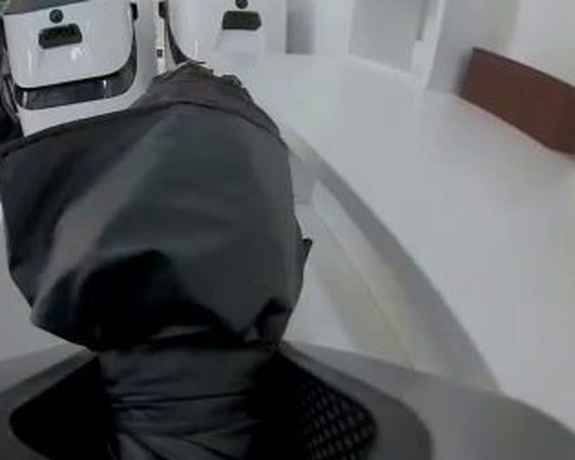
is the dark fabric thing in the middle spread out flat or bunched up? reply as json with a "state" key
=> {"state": "bunched up"}
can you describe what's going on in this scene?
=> a bundle of dark fabric, which looks like a folded umbrella, fills much of the view in front of the camera. behind it are two white machines with black details, and a long curved white counter or ledge runs along the right. there's also a brown panel-like object near the upper right edge.
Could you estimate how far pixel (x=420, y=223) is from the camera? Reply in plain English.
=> Roughly 0.163 meters.
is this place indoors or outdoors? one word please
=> indoors
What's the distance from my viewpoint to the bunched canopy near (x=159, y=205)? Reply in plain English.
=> About 0.077 meters from the camera.
